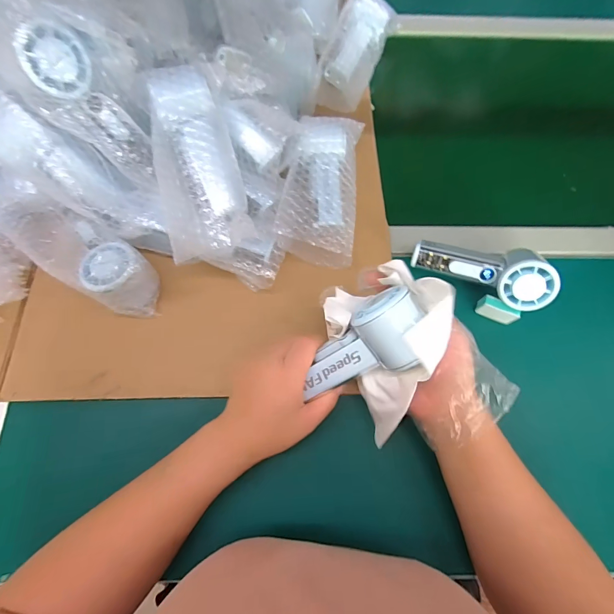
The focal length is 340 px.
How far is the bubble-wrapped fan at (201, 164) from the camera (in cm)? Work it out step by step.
Edges: (172, 66), (216, 260)
Actual size: about 20.1 cm
Size in pixels = sqrt((216 - 172)^2 + (260 - 66)^2) = 199 px
Distance from the camera = focal length * actual size / size in pixels = 340 * 20.1 / 199 = 34.3 cm
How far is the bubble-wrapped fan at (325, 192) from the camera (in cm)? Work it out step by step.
Edges: (324, 116), (312, 263)
Actual size: about 18.5 cm
Size in pixels = sqrt((324 - 312)^2 + (263 - 116)^2) = 147 px
Distance from the camera = focal length * actual size / size in pixels = 340 * 18.5 / 147 = 42.8 cm
